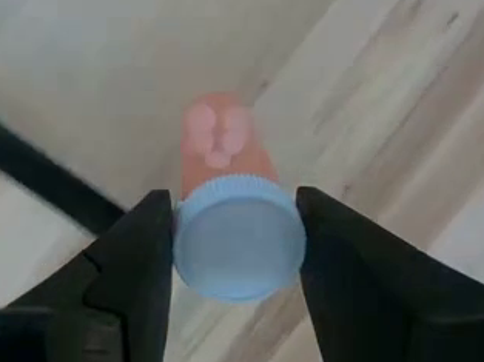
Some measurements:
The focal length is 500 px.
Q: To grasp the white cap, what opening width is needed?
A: 2.4 cm
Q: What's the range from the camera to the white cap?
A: 9.3 cm
